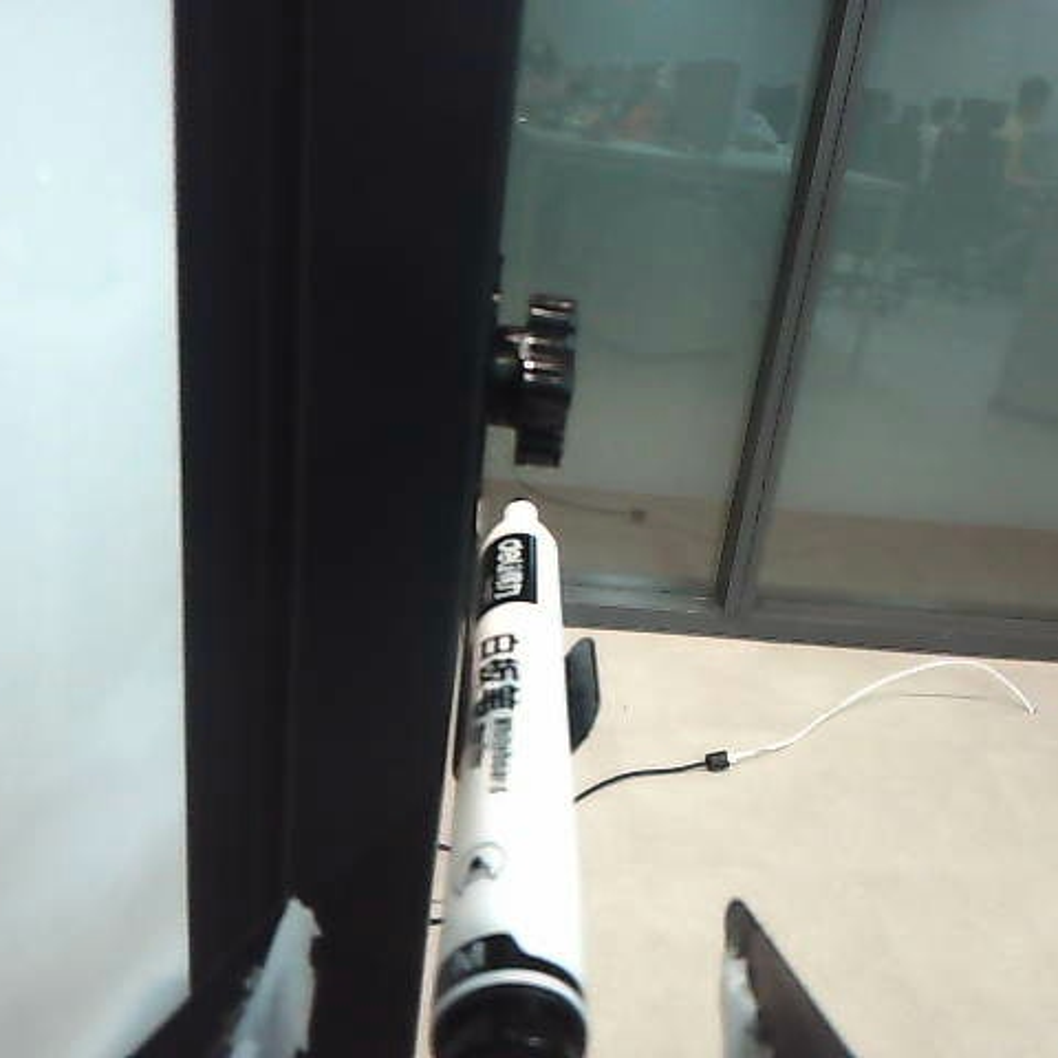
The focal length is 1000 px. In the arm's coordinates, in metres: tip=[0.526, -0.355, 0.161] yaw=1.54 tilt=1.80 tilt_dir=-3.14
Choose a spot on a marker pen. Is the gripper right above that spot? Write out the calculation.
Marker pen: pixel (512, 752)
Spot straight below the gripper: (514, 943)
Error right in the image ≈ -0.004 m
Error up in the image ≈ 0.029 m
Image right, in the arm's axes = (cos(yaw), sin(yaw)) = (cos(1.54), sin(1.54)) = (0.031, 1.000)
Image up, in the arm's axes = (-sin(yaw), cos(yaw)) = (-1.000, 0.031)
Move = error right × image right + error up × image up = -0.004 × (0.031, 1.000) + 0.029 × (-1.000, 0.031) = (-0.029, -0.003) m
Target = tip + move = (0.526, -0.355) + (-0.029, -0.003) = (0.497, -0.358) m
Length of the move = √((-0.029)² + (-0.003)²) = 0.029 m
Lined up (within 0.02 m)? 0.029 ≥ 0.02, so no
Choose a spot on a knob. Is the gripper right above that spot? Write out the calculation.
Knob: pixel (534, 375)
Spot straight below the gripper: (514, 943)
Error right in the image ≈ -0.007 m, after correcting for the viewing angle (in raw pixels, the point is right of the landing spot)
Error up in the image ≈ 0.039 m
Image right, in the arm's axes = (cos(yaw), sin(yaw)) = (cos(1.54), sin(1.54)) = (0.031, 1.000)
Image up, in the arm's axes = (-sin(yaw), cos(yaw)) = (-1.000, 0.031)
Move = error right × image right + error up × image up = -0.007 × (0.031, 1.000) + 0.039 × (-1.000, 0.031) = (-0.039, -0.006) m
Target = tip + move = (0.526, -0.355) + (-0.039, -0.006) = (0.487, -0.361) m
Length of the move = √((-0.039)² + (-0.006)²) = 0.039 m
Lined up (within 0.02 m)? 0.039 ≥ 0.02, so no
